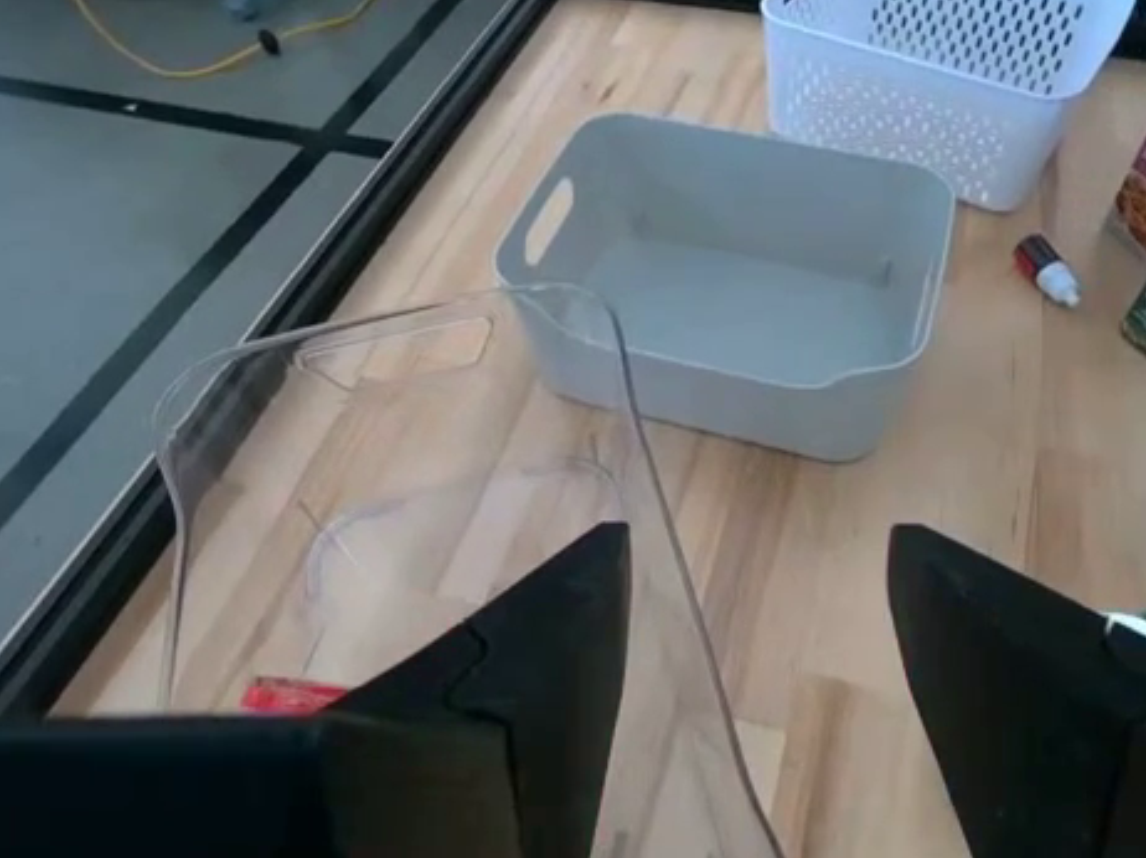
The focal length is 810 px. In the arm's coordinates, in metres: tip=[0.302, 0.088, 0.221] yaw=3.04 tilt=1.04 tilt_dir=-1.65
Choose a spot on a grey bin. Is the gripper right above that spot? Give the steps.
Grey bin: at (735, 276)
Going straight down, the gripper lands: below the picture
Error right in the picture ≈ 0.006 m
Error up in the picture ≈ 0.304 m
Picture right, in the arm's axes = (cos(yaw), sin(yaw)) = (cos(3.04), sin(3.04)) = (-0.995, 0.101)
Picture up, in the arm's axes = (-sin(yaw), cos(yaw)) = (-0.101, -0.995)
Move = error right × picture right + error up × picture up = 0.006 × (-0.995, 0.101) + 0.304 × (-0.101, -0.995) = (-0.037, -0.302) m
Target = tip + move = (0.302, 0.088) + (-0.037, -0.302) = (0.265, -0.214) m
Distance to move = √((-0.037)² + (-0.302)²) = 0.304 m
Lined up (within 0.02 m)? 0.304 ≥ 0.02, so no
